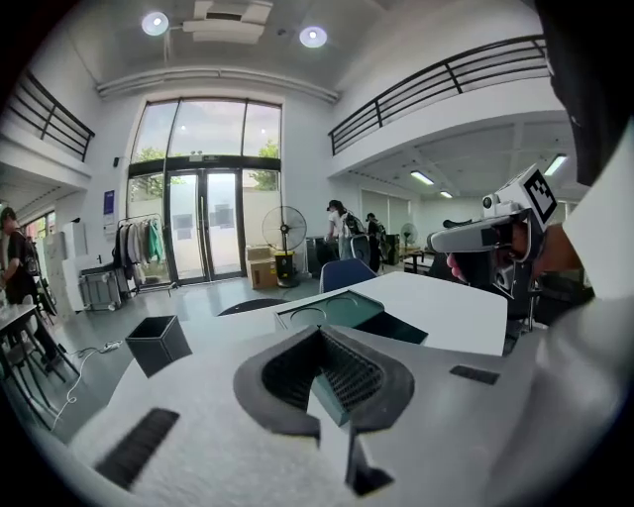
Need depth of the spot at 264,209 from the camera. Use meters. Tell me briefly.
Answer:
Maybe 3.38 metres.
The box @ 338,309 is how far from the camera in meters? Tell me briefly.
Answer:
0.38 metres from the camera.
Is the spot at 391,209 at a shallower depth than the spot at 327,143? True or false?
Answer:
false
